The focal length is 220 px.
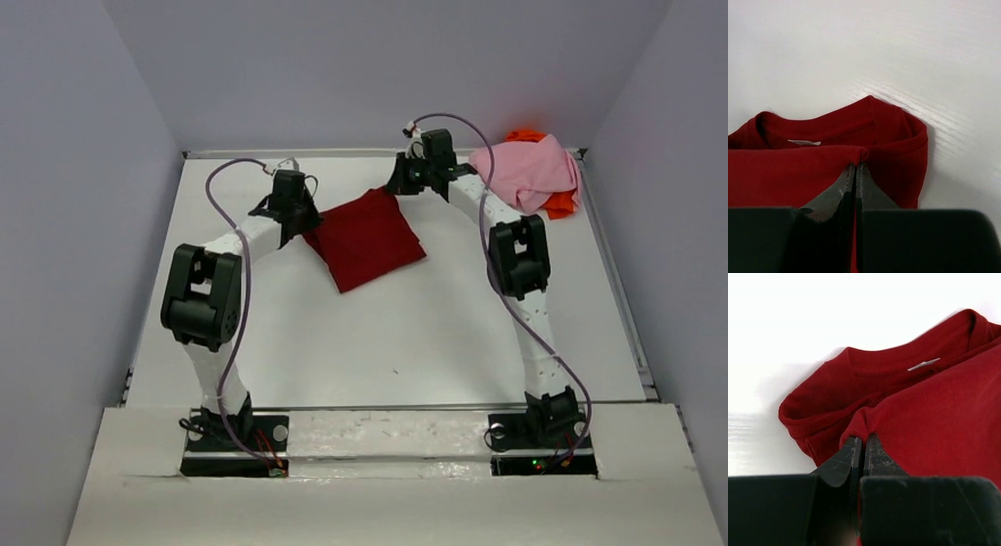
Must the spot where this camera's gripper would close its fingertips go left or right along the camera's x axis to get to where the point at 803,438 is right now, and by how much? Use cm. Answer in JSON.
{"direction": "left", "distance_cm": 5.0}

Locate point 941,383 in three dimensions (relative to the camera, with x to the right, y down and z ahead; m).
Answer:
(0.068, -0.023, 0.194)

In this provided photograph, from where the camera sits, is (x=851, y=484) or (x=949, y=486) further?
(x=851, y=484)

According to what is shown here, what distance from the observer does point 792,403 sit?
185 mm

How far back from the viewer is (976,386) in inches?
8.06

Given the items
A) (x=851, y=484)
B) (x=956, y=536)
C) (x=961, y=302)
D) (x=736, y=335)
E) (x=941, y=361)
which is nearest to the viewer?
(x=956, y=536)

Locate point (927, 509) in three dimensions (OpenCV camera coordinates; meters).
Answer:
(0.009, 0.014, 0.031)

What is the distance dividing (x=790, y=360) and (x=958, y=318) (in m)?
0.181

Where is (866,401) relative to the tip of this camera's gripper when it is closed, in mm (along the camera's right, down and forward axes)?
(1, -25, 45)

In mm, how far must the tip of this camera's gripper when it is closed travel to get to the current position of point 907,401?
51

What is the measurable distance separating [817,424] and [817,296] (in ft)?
0.369

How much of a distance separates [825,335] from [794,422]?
83 mm

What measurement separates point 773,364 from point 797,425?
0.187 feet

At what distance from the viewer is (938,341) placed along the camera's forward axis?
9.12 inches

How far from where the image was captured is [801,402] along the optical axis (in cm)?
18.8

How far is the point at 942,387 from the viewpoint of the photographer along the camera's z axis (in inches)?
7.63

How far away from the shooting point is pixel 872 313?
0.710ft

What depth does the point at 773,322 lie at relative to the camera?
0.187m

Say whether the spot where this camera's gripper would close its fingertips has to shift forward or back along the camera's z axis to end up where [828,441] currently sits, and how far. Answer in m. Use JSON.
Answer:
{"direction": "forward", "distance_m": 0.033}

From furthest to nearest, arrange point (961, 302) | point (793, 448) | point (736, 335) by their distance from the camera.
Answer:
point (961, 302) → point (793, 448) → point (736, 335)

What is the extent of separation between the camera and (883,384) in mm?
207

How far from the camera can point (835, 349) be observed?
207 millimetres

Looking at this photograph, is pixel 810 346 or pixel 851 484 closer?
pixel 851 484

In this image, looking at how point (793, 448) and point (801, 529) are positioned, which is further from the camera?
point (793, 448)

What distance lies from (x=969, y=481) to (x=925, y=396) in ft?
0.524

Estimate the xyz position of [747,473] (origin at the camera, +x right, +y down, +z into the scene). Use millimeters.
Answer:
(-98, 54, 189)

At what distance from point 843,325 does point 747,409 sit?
0.111 m
